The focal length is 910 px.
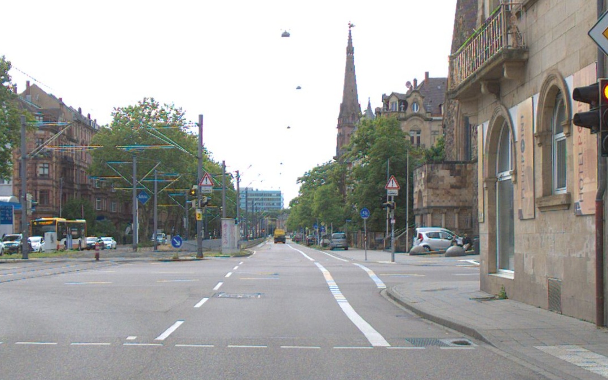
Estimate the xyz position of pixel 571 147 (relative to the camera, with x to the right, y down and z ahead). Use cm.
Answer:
(446, -66, 1527)

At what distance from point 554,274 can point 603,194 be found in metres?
2.86

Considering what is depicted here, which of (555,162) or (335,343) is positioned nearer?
(335,343)

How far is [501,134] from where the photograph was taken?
68.5ft

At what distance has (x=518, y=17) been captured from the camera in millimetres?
18503

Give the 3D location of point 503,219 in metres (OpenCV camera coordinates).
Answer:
(4.63, 0.65, 21.09)

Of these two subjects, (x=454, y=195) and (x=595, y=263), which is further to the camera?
(x=454, y=195)

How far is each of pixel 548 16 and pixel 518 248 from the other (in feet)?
15.2

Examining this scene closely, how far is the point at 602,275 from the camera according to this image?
13.5 m

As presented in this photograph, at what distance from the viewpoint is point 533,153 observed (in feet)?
57.1

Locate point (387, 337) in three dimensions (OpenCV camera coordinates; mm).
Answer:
(1216, 2059, 13204)

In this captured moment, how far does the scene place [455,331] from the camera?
1445 centimetres

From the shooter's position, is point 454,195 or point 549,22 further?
point 454,195

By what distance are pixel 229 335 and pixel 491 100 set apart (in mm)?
9959

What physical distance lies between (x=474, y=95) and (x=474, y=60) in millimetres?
1978

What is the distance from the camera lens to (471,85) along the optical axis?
20.9m

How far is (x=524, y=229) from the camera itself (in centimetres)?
1813

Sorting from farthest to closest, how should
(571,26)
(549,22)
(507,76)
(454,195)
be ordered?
(454,195), (507,76), (549,22), (571,26)

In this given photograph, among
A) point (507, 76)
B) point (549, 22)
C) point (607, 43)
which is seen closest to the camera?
point (607, 43)

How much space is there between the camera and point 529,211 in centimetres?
1769

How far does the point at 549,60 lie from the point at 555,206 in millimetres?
2529

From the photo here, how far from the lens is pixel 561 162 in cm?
1678

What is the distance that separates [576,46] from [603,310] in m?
4.18
